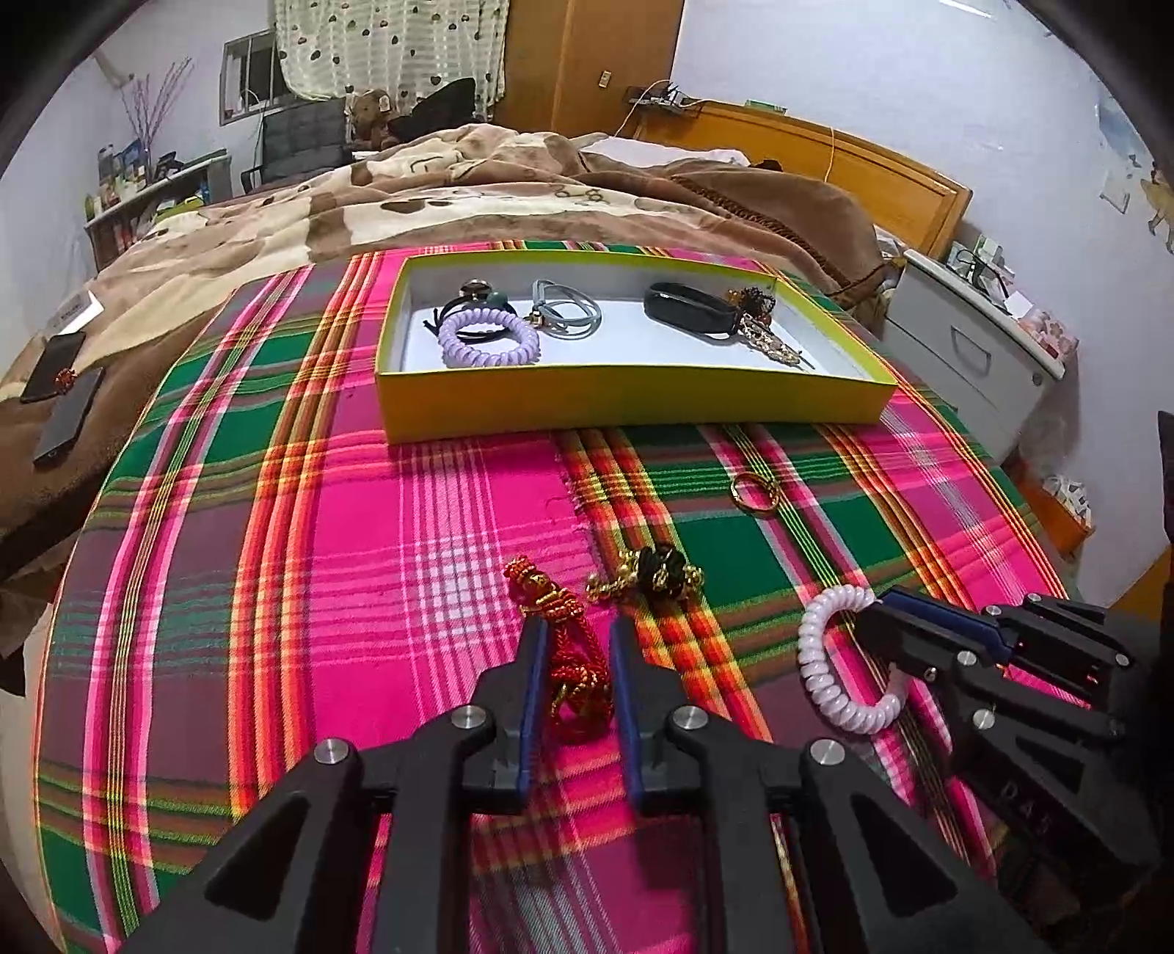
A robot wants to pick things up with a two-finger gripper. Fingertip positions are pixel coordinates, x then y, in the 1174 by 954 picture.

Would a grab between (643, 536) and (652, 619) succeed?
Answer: Yes

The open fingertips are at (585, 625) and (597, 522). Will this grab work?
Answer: No

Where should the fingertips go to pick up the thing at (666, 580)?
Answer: [[654, 528], [654, 629]]

